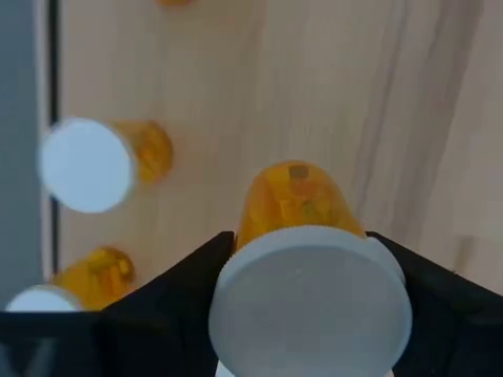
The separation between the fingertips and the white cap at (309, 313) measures 3.9 centimeters.
